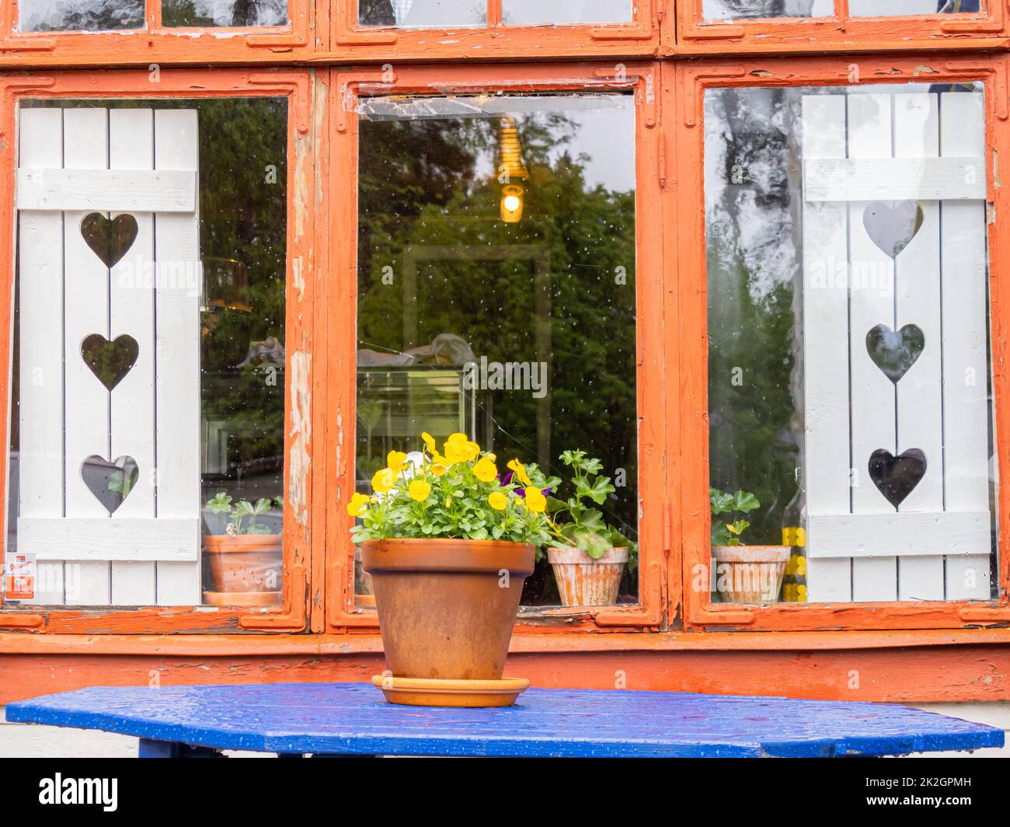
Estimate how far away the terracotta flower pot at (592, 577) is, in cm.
466.4
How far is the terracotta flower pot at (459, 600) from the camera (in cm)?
265.4
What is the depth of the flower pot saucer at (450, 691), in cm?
260.2
